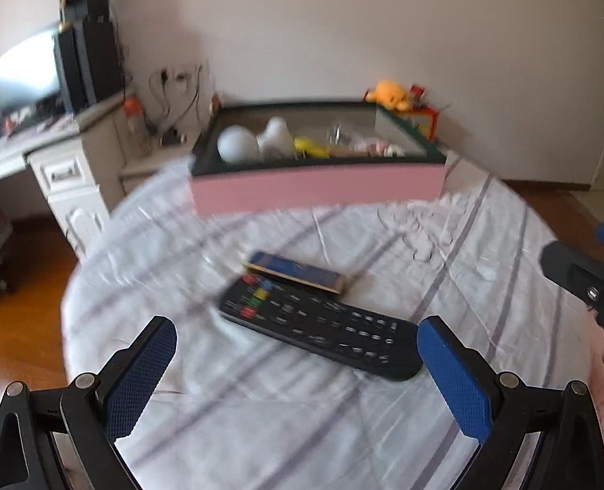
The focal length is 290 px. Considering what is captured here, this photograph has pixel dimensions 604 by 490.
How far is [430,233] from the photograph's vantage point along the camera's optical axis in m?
0.27

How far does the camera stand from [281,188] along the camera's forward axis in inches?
11.25

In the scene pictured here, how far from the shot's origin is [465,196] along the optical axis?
0.32 m

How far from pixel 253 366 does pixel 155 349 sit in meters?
0.10

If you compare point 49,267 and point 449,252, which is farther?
point 49,267

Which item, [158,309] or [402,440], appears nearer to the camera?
[402,440]

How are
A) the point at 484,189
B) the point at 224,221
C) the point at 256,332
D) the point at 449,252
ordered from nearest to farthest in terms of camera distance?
the point at 256,332, the point at 449,252, the point at 224,221, the point at 484,189

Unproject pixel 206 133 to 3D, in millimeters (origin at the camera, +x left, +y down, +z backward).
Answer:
(121, -142, -340)

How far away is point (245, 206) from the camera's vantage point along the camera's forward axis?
0.962 feet

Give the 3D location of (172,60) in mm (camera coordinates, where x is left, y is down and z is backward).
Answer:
(576, -821, -1014)

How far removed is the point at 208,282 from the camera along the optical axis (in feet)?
0.74

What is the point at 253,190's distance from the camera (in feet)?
0.93

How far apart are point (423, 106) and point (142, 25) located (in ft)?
4.52

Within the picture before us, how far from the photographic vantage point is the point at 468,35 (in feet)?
3.42

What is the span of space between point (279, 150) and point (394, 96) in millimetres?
1015

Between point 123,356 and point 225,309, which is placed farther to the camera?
point 225,309

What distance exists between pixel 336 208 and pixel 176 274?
0.17 meters

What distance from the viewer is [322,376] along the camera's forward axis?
16.8cm

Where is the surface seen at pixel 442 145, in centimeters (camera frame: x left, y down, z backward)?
(-68.7, -47.6, -124.6)

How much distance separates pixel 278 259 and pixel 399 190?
163 millimetres

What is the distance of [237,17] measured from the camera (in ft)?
3.09

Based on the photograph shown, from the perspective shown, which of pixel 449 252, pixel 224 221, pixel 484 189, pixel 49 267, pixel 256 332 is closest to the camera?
pixel 256 332

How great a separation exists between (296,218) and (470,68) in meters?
1.57
